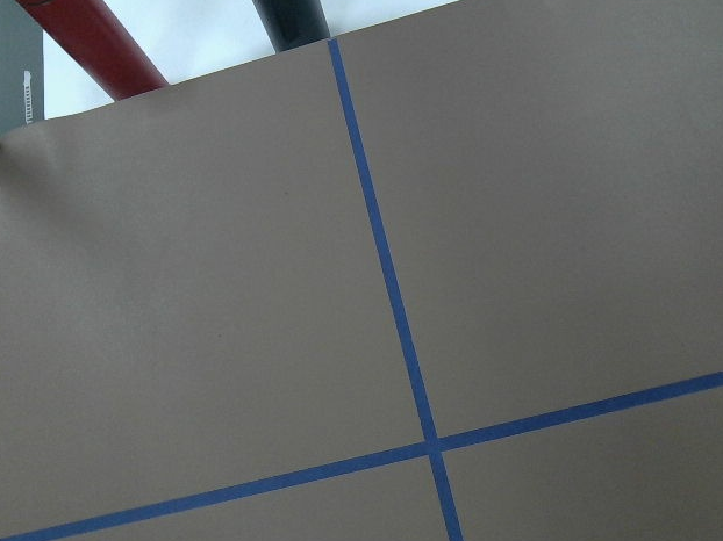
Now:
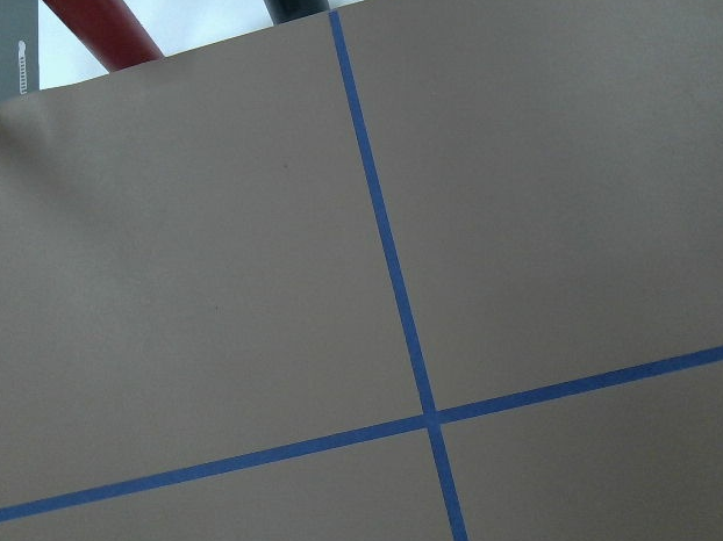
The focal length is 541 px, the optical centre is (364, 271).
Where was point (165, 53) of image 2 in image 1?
[170, 82]
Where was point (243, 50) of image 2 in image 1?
[244, 79]
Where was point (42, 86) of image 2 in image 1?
[47, 115]
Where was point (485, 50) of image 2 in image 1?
[482, 77]
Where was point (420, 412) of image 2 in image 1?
[421, 439]
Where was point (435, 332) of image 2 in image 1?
[435, 359]
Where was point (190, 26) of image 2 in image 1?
[192, 52]
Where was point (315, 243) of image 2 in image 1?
[316, 270]
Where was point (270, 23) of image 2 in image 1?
[271, 51]
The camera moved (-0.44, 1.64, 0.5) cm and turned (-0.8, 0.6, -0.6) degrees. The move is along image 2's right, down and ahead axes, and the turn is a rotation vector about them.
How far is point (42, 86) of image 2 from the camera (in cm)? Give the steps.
Same point in image 1: (47, 115)
Lens distortion: small
Corrected for the turn = (47, 115) rotated by (0.8, -0.6, 0.6) degrees = (40, 102)
Disparity in y = 102 − 86 = 16 px
Pixels from centre = 102 − 271 = -169 px
Depth = (focal length × move down − pixels from centre × move ahead) ÷ disparity = (541 × 1.64 − (-169) × 0.5) ÷ 16 = (887.24 − (-84.5)) ÷ 16 = 971.74 ÷ 16 = 60.7 cm
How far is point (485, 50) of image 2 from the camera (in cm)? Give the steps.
Same point in image 1: (482, 77)
Lens distortion: small
Corrected for the turn = (482, 77) rotated by (0.8, -0.6, 0.6) degrees = (479, 70)
Disparity in y = 70 − 50 = 20 px
Pixels from centre = 70 − 271 = -201 px
Depth = (focal length × move down − pixels from centre × move ahead) ÷ disparity = (541 × 1.64 − (-201) × 0.5) ÷ 20 = (887.24 − (-100.5)) ÷ 20 = 987.74 ÷ 20 = 49.4 cm
